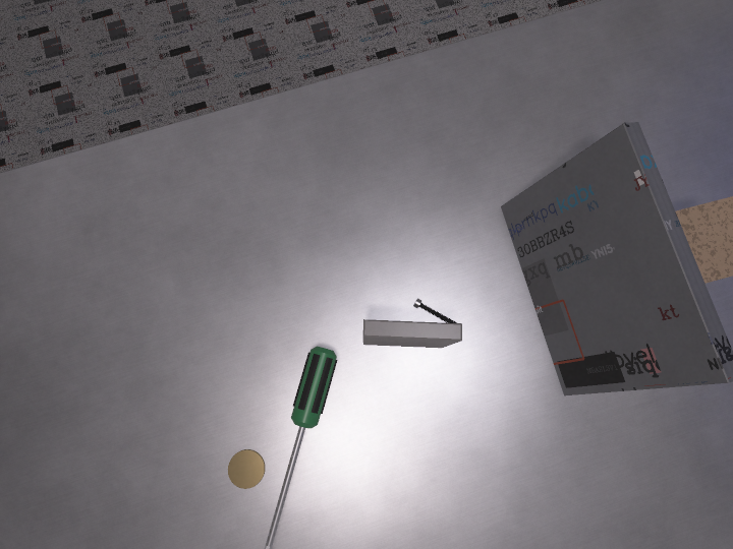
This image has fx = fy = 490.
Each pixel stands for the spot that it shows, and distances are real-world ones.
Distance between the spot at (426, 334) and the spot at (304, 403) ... 9.2 centimetres
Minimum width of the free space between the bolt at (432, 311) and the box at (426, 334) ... 0.7 centimetres
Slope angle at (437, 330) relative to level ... 0°
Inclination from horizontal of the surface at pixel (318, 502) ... 0°
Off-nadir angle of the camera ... 12°
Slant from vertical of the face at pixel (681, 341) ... 21°
